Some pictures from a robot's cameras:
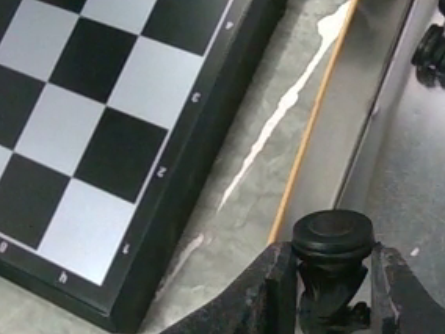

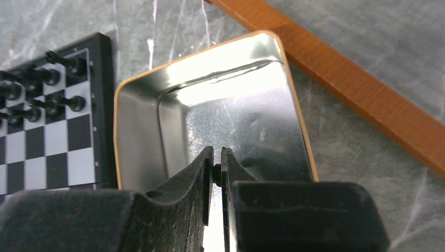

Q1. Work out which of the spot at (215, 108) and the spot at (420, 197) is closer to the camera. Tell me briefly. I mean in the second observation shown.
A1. Should be the spot at (420, 197).

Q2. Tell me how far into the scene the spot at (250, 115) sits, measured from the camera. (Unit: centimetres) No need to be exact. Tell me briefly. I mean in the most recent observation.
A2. About 17 centimetres.

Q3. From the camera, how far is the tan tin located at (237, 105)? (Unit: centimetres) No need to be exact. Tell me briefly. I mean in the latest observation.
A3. Maybe 18 centimetres.

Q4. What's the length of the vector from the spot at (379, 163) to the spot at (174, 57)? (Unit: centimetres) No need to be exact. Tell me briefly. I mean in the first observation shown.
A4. Just about 9 centimetres.

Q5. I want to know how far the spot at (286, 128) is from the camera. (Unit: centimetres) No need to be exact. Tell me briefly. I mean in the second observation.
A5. About 16 centimetres.

